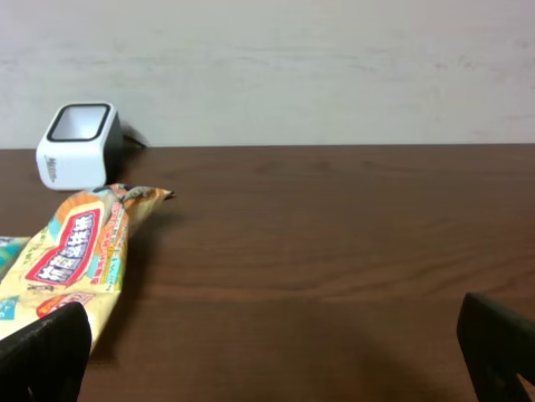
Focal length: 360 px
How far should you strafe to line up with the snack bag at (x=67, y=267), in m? left 0.17 m
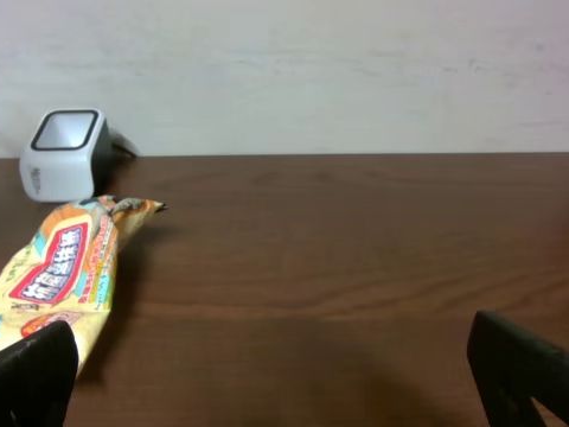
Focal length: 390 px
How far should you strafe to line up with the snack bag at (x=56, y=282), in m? left 0.17 m
